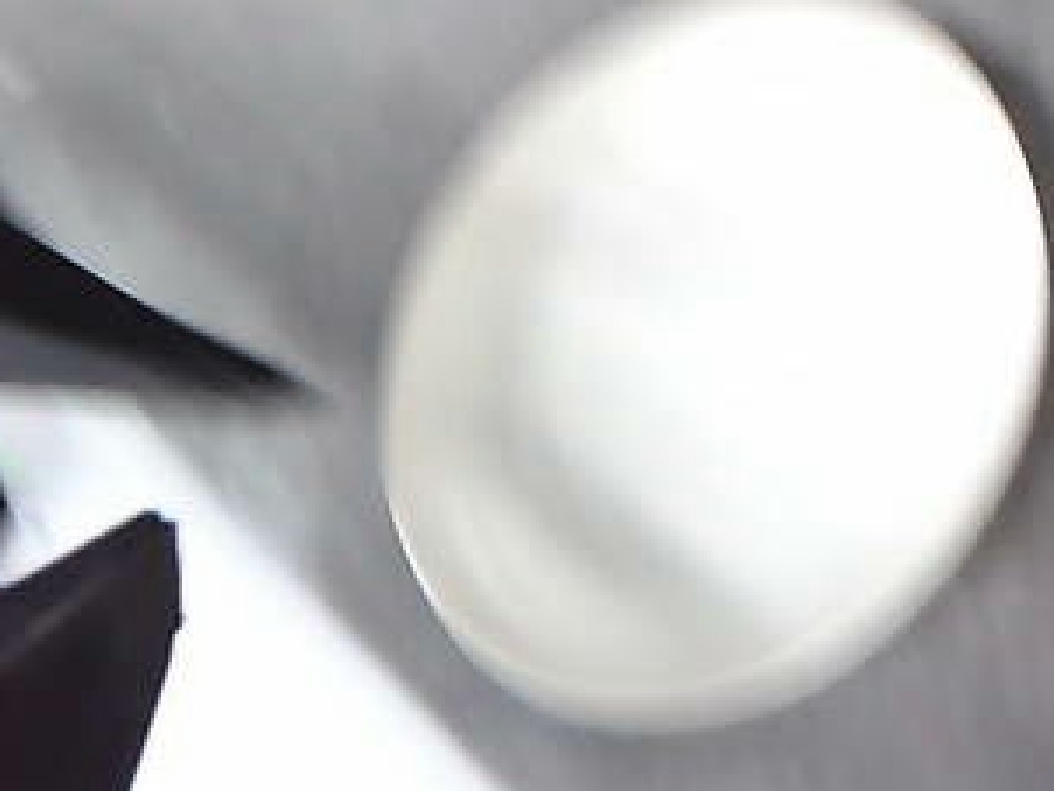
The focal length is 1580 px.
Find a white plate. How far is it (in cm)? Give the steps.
Location: (716, 344)
Edge pixels: (446, 623), (986, 83)
Apparent size = √((986 - 446)² + (623 - 83)²) = 764 px
Real size ≈ 20.3 cm
Distance = focal length × real size / apparent size = 1580 × 20.3 / 764 = 42.0 cm
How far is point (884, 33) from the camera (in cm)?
43.9
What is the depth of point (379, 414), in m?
0.498
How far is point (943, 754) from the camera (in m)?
0.366
